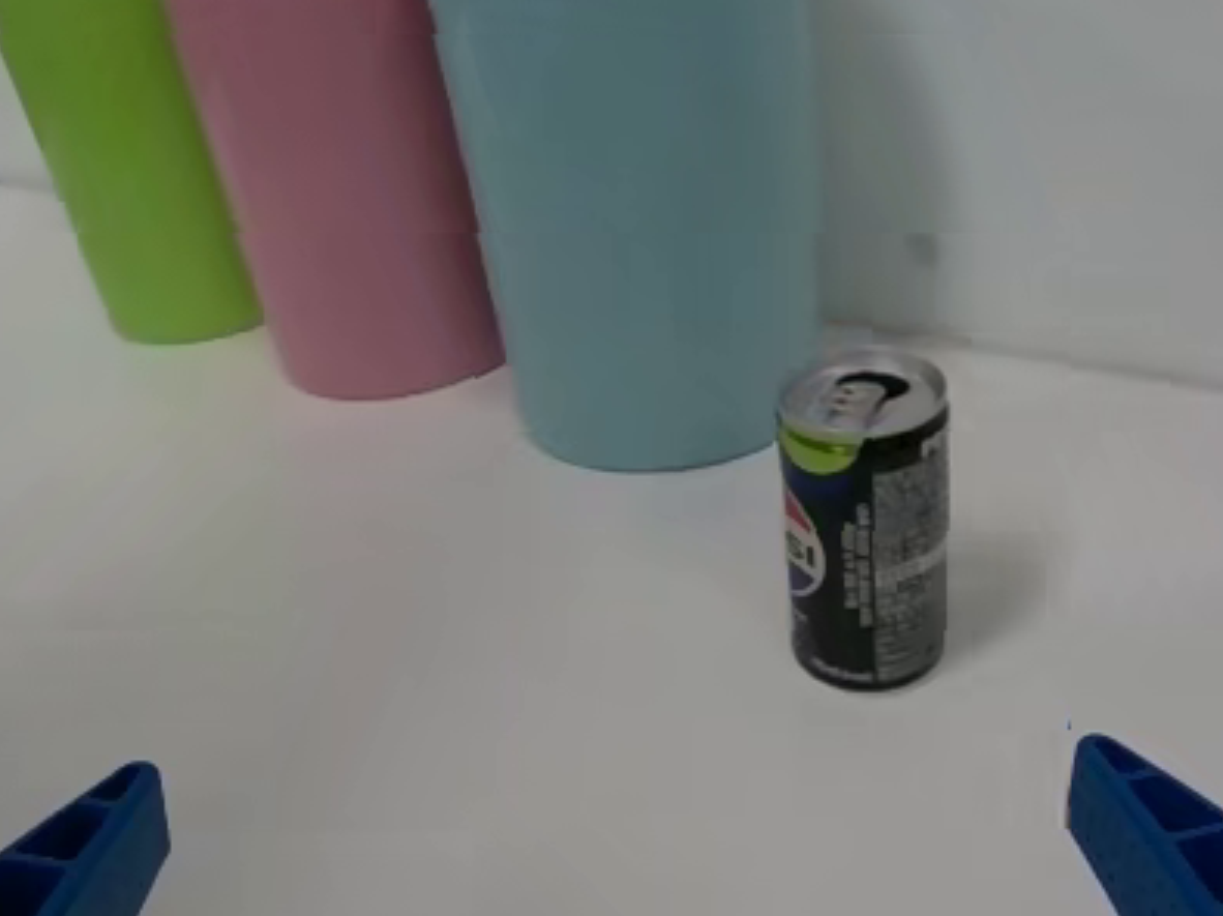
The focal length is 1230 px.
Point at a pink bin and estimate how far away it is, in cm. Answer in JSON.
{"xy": [349, 138], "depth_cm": 55.1}
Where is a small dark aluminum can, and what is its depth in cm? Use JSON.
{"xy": [867, 516], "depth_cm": 36.4}
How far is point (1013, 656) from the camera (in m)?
0.41
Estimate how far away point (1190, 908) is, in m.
0.11
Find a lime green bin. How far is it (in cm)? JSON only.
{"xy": [122, 119], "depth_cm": 64.7}
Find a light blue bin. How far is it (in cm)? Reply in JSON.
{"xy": [634, 166], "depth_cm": 46.1}
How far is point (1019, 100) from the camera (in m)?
0.53
